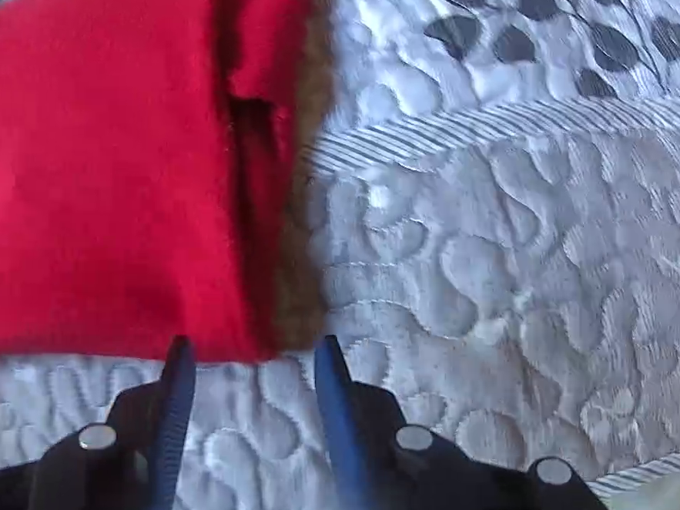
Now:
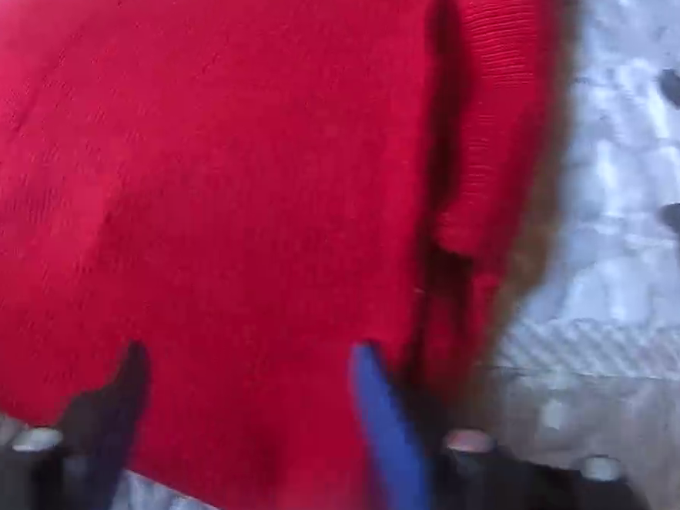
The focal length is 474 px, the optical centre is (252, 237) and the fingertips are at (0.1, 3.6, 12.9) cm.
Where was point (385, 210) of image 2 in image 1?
[194, 97]
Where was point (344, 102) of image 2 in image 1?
[159, 40]
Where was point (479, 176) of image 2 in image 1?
[256, 50]
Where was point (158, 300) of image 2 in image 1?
[56, 219]
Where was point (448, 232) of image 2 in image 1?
[238, 89]
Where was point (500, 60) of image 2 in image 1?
out of view
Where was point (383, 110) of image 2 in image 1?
[185, 35]
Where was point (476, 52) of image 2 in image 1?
out of view
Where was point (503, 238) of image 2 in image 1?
[288, 84]
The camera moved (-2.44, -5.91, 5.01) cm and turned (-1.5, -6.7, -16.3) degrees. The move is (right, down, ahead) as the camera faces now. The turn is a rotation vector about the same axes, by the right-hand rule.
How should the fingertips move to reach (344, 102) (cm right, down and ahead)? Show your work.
Match in image 1: (159, 40)
Lens distortion: too large to triangulate
Depth by eye ≈ 16.3 cm
Right of the camera ≈ 3.3 cm
Down from the camera ≈ -4.8 cm
From the fingertips = (right, down, depth) - fingertips = (3.3, -4.8, 16.3) - (0.1, 3.6, 12.9) = (3.2, -8.4, 3.4) cm
Between the fingers? no
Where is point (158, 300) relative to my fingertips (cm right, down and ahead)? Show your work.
Match in image 1: (56, 219)
Lens distortion: small
With the camera's turn undone = (56, 219) rotated by (1.5, 6.7, 16.3) degrees = (131, 163)
Disparity in y = 163 - 300 = -137 px
Pixels from centre = 163 - 237 = -74 px
Depth = (focal length · move down - pixels from centre · move ahead) / disparity = (474 · (-5.91) - (-74) · 5.01) / (-137) = (-2801.34 - (-370.74)) / (-137) = -2430.6 / (-137) = 17.7 cm
Right of the camera = (x - centre x) · depth / focal length = (158 - 252) · 17.7 / 474 = -3.5 cm
Down from the camera = (y - centre y) · depth / focal length = (300 - 237) · 17.7 / 474 = 2.4 cm
From the fingertips = (right, down, depth) - fingertips = (-3.5, 2.4, 17.7) - (0.1, 3.6, 12.9) = (-3.6, -1.2, 4.8) cm
Between the fingers? no
